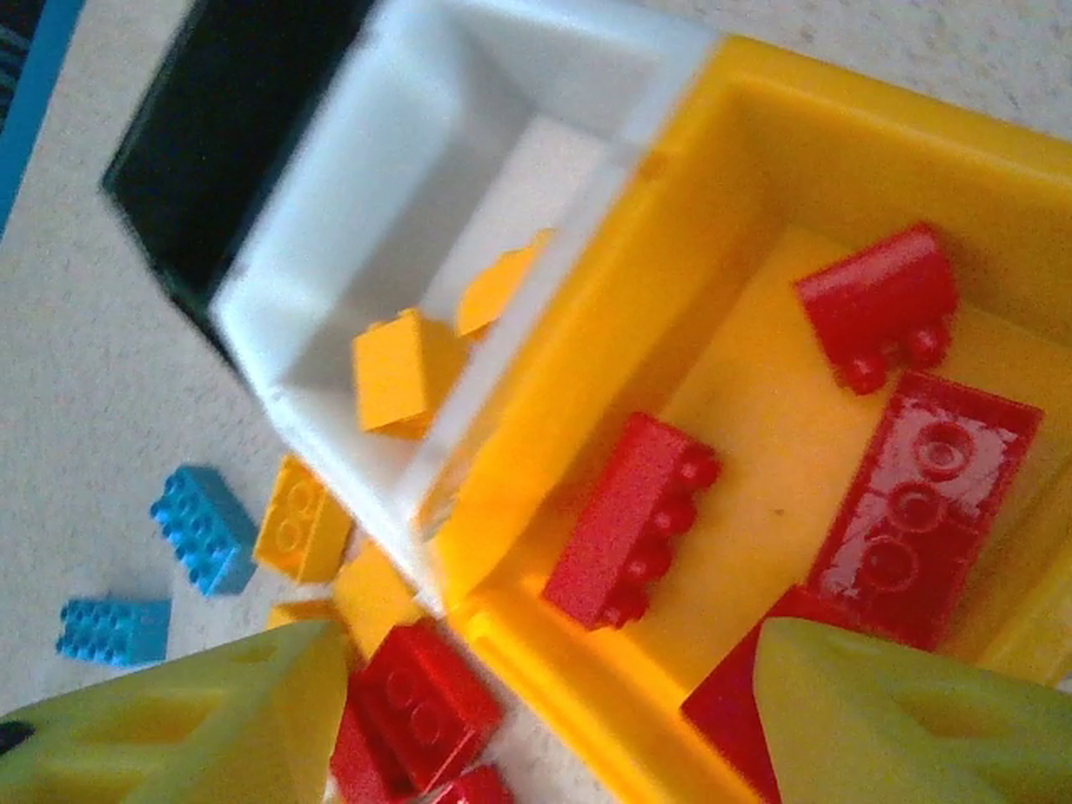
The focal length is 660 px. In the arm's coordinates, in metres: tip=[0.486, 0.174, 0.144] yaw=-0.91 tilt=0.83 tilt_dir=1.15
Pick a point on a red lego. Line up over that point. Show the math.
Red lego: at (883, 302)
Where the gripper would land: (735, 610)
Error right in the picture ≈ 0.050 m
Error up in the picture ≈ 0.073 m
Picture right, in the arm's axes = (cos(yaw), sin(yaw)) = (cos(-0.91), sin(-0.91)) = (0.614, -0.790)
Picture up, in the arm's axes = (-sin(yaw), cos(yaw)) = (0.790, 0.614)
Move = error right · picture right + error up · picture up = 0.050 · (0.614, -0.790) + 0.073 · (0.790, 0.614) = (0.088, 0.005) m
Target = tip + move = (0.486, 0.174) + (0.088, 0.005) = (0.574, 0.179) m
Distance to move = √(0.088² + 0.005²) = 0.088 m
Lined up before the move (within 0.02 m)? 0.088 ≥ 0.02, so no
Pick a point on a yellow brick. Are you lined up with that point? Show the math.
Yellow brick: at (307, 523)
Where the gripper would land: (735, 610)
Error right in the picture ≈ -0.171 m
Error up in the picture ≈ 0.034 m
Picture right, in the arm's axes = (cos(yaw), sin(yaw)) = (cos(-0.91), sin(-0.91)) = (0.614, -0.790)
Picture up, in the arm's axes = (-sin(yaw), cos(yaw)) = (0.790, 0.614)
Move = error right · picture right + error up · picture up = -0.171 · (0.614, -0.790) + 0.034 · (0.790, 0.614) = (-0.078, 0.156) m
Target = tip + move = (0.486, 0.174) + (-0.078, 0.156) = (0.408, 0.330) m
Distance to move = √((-0.078)² + 0.156²) = 0.174 m
Lined up (within 0.02 m)? 0.174 ≥ 0.02, so no
